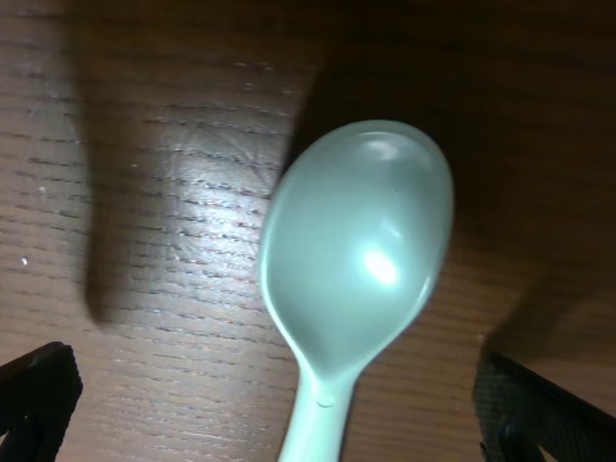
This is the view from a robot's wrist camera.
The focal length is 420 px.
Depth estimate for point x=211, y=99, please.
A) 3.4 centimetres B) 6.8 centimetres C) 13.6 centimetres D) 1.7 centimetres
B
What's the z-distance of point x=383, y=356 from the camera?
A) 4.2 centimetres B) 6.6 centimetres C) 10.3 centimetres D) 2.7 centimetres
C
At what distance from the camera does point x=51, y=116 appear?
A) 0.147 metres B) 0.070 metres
B
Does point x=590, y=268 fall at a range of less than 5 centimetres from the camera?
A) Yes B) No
B
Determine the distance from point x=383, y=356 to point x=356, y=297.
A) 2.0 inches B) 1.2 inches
B
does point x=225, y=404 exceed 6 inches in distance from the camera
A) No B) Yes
A
